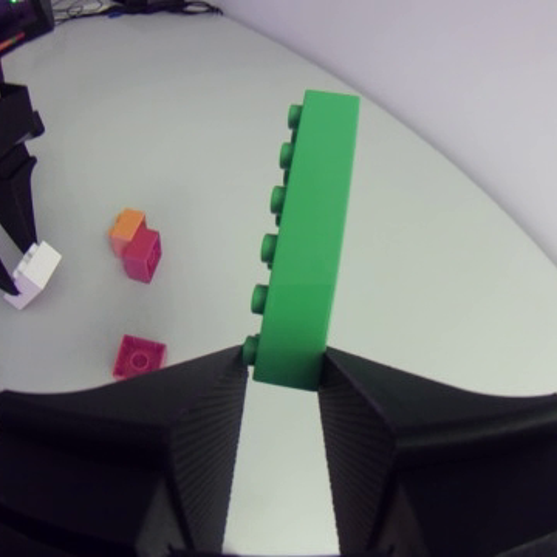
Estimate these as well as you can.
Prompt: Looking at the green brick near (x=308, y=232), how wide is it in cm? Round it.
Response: Approximately 2 cm.

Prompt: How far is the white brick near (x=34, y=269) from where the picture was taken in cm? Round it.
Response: Its depth is about 19 cm.

